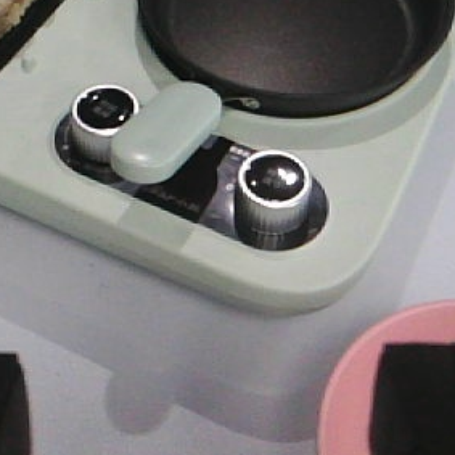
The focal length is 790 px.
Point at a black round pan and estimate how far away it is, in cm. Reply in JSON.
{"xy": [299, 0], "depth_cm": 43.9}
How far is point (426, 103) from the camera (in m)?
0.390
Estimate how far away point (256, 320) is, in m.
0.385
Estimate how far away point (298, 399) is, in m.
0.362
